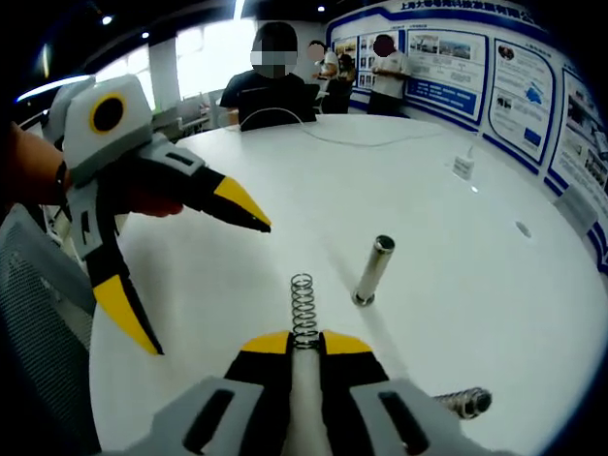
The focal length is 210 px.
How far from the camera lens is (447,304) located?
0.127 metres

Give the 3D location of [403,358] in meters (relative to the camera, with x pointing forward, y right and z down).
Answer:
(0.101, 0.065, 0.084)

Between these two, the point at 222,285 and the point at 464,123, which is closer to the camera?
the point at 222,285

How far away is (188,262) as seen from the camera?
164mm

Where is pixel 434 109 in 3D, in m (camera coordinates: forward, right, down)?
(1.751, 1.531, -1.423)

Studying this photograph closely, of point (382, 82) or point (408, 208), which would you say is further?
point (382, 82)

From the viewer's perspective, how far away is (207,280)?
0.496 ft

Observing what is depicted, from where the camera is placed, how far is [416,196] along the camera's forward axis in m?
0.245

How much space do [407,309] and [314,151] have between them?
1.012 feet

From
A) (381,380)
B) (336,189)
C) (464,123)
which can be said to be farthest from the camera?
(464,123)

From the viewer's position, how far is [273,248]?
0.178 meters

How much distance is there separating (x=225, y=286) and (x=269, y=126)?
20.31 inches

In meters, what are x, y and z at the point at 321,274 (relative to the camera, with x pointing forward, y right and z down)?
(0.157, 0.014, 0.036)

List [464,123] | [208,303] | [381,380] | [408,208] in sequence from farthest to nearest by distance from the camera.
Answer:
[464,123], [408,208], [208,303], [381,380]

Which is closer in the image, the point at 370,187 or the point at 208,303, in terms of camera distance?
the point at 208,303

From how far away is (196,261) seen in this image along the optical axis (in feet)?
0.543

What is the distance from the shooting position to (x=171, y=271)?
0.514ft

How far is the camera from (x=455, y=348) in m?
0.098

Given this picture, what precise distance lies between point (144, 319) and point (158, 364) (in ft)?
0.182

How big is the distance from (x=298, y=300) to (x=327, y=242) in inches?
2.49

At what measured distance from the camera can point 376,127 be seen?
0.540m

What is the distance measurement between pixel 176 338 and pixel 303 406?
9.8cm

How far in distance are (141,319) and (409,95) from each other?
304.5 centimetres
